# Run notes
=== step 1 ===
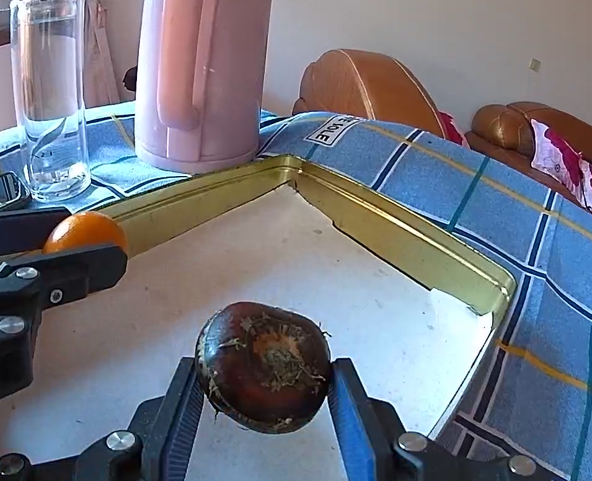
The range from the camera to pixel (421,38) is 209.8 centimeters.
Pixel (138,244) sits 22.5 centimeters from the camera.
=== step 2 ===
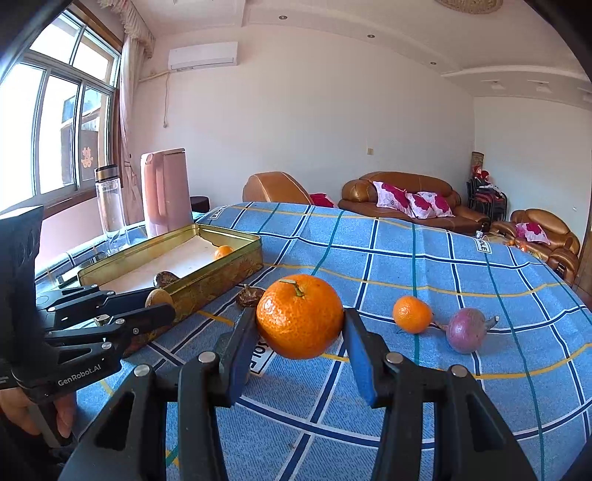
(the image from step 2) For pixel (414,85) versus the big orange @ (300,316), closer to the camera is the big orange @ (300,316).
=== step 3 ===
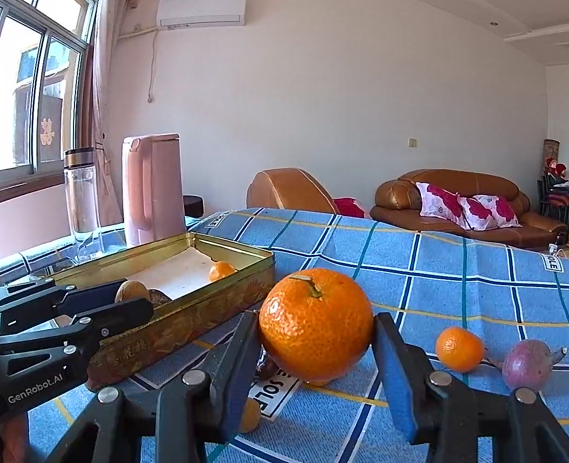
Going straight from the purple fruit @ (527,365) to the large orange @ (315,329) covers 20.6 centimeters.
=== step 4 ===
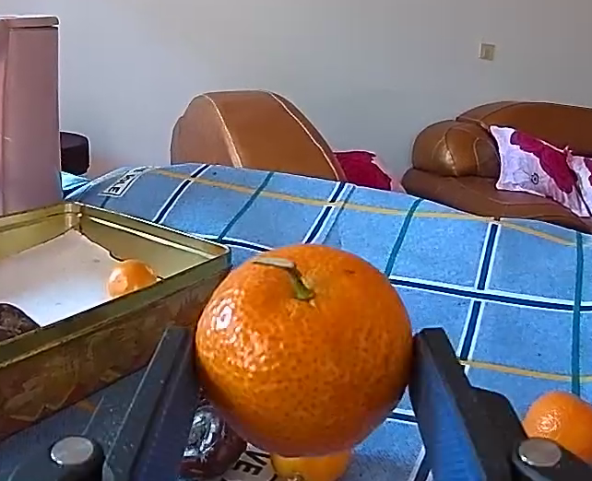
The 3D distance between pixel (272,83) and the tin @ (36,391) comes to 249.2 centimeters.
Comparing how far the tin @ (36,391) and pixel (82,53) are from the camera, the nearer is the tin @ (36,391).
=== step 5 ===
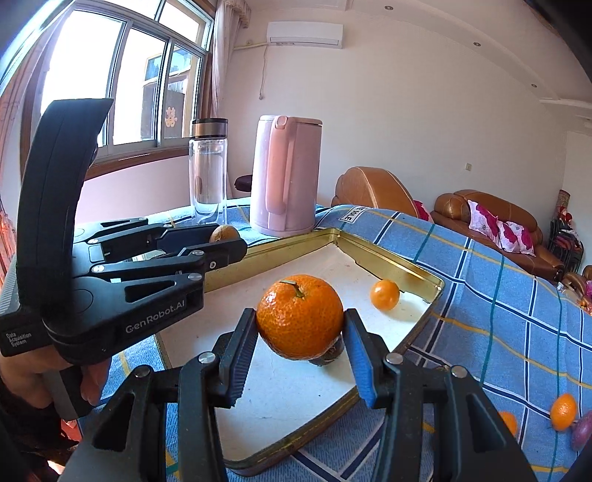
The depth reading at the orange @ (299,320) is 9.9 centimeters.
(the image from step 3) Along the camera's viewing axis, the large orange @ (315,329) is 9.7 centimeters out.
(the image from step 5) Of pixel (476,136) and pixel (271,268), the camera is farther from pixel (476,136).
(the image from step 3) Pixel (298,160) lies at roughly 263.1 centimeters from the camera.
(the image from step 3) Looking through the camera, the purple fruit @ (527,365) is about 16.1 centimeters away.
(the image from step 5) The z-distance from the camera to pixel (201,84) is 153.7 centimeters.
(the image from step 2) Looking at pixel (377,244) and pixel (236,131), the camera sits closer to pixel (377,244).
